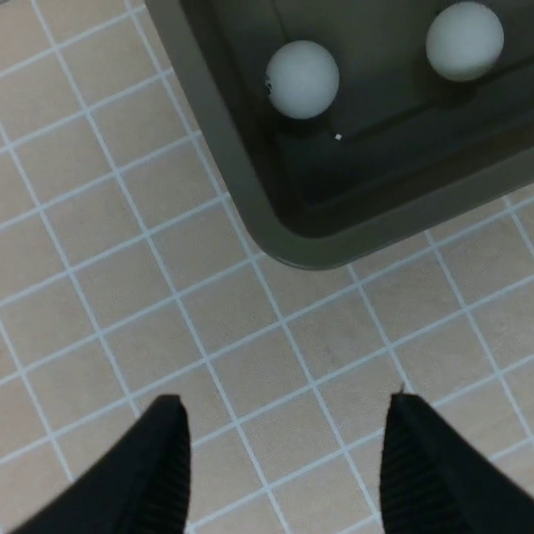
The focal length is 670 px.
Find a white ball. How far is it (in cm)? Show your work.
Position in the image: (302, 80)
Endpoints: (302, 41), (302, 119)
Size in pixels = 119 - 41 = 78 px
Physical size: about 4.0 cm
Distance = focal length * physical size / size in pixels = 670 * 4.0 / 78 = 34.4 cm
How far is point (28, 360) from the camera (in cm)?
37.9
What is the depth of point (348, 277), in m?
0.379
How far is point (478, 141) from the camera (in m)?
0.384
